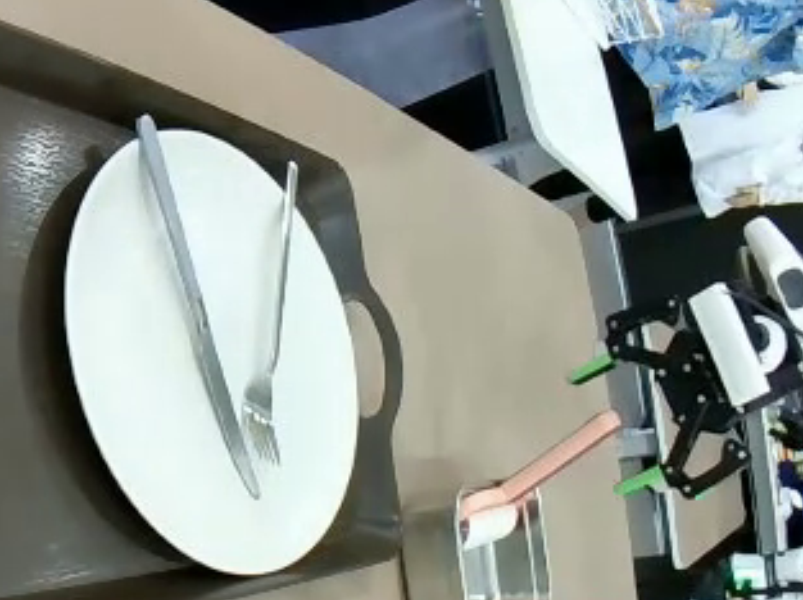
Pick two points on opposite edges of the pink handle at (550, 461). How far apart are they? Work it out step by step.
Real size ≈ 14.3 cm
Edge pixels: (462, 518), (618, 419)
Size in pixels = √((618 − 462)² + (518 − 419)²) = 185 px
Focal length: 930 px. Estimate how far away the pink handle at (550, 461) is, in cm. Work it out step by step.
Distance from the camera = focal length × real size / size in pixels = 930 × 14.3 / 185 = 71.9 cm
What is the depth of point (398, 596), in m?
0.67
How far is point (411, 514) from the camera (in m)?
0.68
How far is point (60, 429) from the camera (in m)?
0.44
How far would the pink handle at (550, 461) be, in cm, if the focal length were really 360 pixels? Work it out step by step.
Distance from the camera = focal length × real size / size in pixels = 360 × 14.3 / 185 = 27.8 cm
